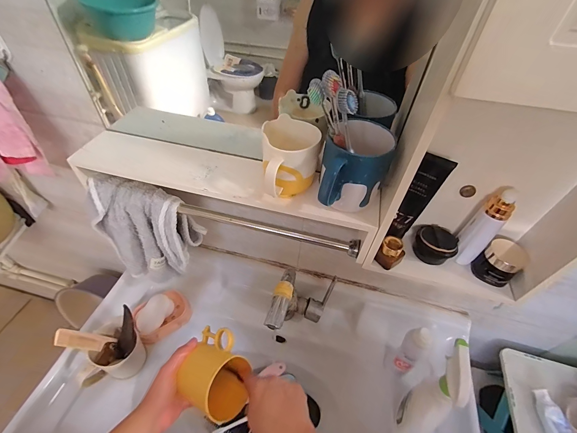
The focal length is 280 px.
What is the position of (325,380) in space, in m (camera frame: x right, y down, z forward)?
(0.087, 0.386, 0.671)

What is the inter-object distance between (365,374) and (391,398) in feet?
0.223

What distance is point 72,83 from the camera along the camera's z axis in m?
0.478

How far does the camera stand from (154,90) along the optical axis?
6.048 ft

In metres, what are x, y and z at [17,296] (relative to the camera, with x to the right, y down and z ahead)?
(-1.388, 0.410, 1.459)

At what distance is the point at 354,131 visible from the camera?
398 millimetres

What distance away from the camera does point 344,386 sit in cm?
65.1

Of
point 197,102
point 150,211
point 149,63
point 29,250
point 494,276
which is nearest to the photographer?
point 494,276

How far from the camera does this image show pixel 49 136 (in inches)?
23.06

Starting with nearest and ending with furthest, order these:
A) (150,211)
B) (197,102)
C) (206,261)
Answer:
(150,211) < (206,261) < (197,102)

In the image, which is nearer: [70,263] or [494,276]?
[494,276]

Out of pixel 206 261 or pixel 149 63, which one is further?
pixel 149 63

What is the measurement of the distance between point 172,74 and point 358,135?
6.278 feet

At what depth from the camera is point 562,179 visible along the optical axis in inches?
14.91

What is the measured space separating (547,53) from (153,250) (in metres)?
0.593

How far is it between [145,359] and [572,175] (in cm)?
80.7

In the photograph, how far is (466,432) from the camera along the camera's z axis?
0.519 metres

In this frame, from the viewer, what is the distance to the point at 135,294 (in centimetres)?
69.5

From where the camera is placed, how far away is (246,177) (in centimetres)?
44.5

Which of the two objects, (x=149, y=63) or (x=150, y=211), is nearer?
(x=150, y=211)

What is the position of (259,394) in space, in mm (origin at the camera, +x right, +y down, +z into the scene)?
(-38, 230, 369)

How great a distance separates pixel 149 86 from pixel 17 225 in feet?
4.258

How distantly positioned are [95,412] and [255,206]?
53.0 cm
